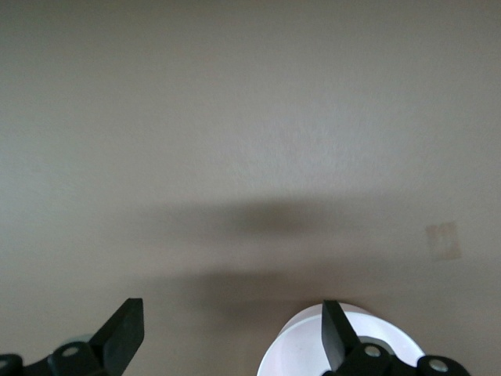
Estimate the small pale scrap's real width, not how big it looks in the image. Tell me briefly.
The real width of the small pale scrap is roughly 23 mm.
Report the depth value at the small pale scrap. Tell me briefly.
The z-distance from the camera to the small pale scrap is 237 mm.
